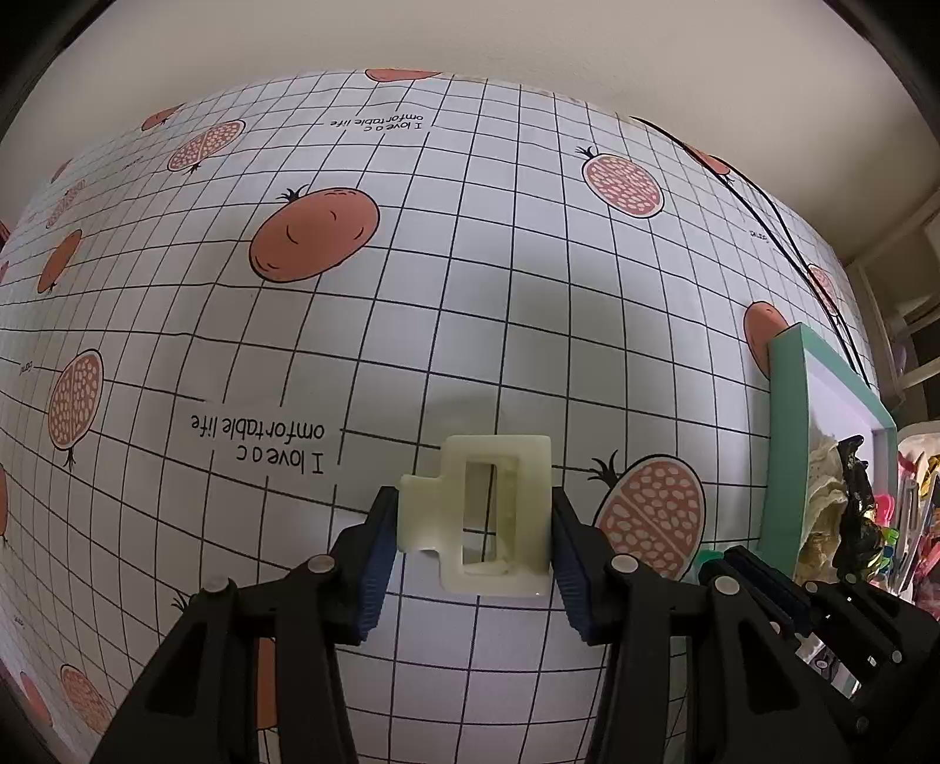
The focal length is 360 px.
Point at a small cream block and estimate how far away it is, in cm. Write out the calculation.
Position in the image: (432, 505)
Endpoints: (398, 514), (550, 516)
Size in the image = sqrt((550 - 398)^2 + (516 - 514)^2) = 152 px
Physical size: about 4.7 cm
Distance from the camera = focal length * physical size / size in the image = 360 * 4.7 / 152 = 11.1 cm
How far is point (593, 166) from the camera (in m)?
0.197
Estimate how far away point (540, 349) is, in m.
0.153
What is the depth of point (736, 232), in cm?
20.5
